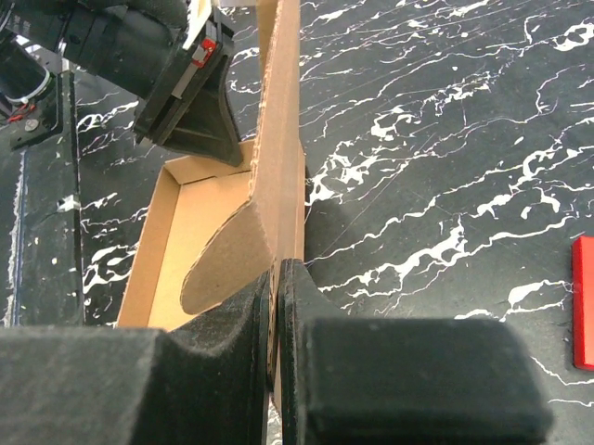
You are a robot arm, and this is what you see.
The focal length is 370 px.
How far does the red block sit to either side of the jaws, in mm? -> 188mm right
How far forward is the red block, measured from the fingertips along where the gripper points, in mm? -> 15mm
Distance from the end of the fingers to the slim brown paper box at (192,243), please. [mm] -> 205mm
